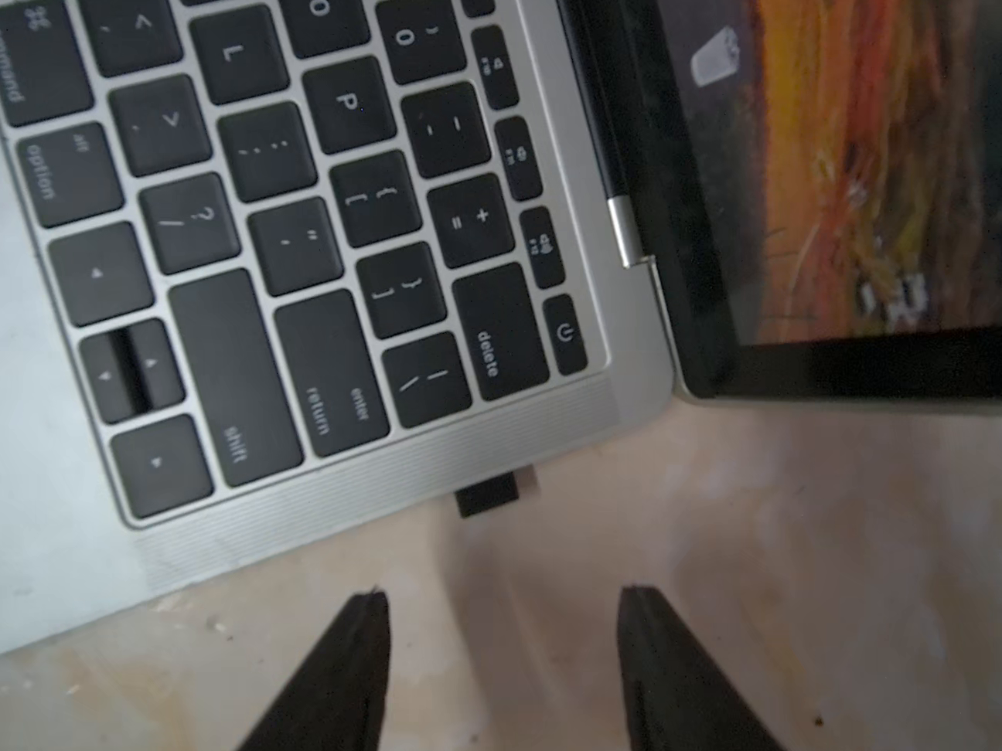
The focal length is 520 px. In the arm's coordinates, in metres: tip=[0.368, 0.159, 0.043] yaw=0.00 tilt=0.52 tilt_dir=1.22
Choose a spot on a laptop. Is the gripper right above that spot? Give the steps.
Laptop: pixel (269, 204)
Going straight down, the gripper lands at: (476, 559)
Offset right in the picture ≈ -0.047 m
Offset up in the picture ≈ 0.077 m
Picture right, in the arm's axes = (cos(yaw), sin(yaw)) = (cos(0.00), sin(0.00)) = (1.000, 0.000)
Picture up, in the arm's axes = (-sin(yaw), cos(yaw)) = (0.000, 1.000)
Move = offset right × picture right + offset up × picture up = -0.047 × (1.000, 0.000) + 0.077 × (0.000, 1.000) = (-0.047, 0.077) m
Goal = tip + move = (0.368, 0.159) + (-0.047, 0.077) = (0.321, 0.236) m
Length of the move = √((-0.047)² + 0.077²) = 0.090 m
Lined up (within 0.02 m)? 0.090 ≥ 0.02, so no
